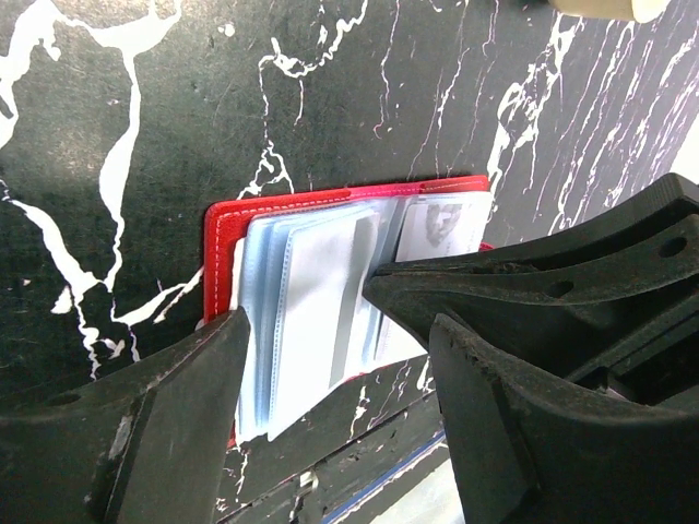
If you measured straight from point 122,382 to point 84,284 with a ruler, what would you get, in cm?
approximately 4.3 centimetres

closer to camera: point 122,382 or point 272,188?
point 122,382

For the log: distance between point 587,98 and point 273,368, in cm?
approximately 27.5 centimetres

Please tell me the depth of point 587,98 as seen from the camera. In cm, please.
approximately 28.8 centimetres

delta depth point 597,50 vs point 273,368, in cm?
approximately 10.1 centimetres

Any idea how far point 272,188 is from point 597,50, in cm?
approximately 25.0 centimetres

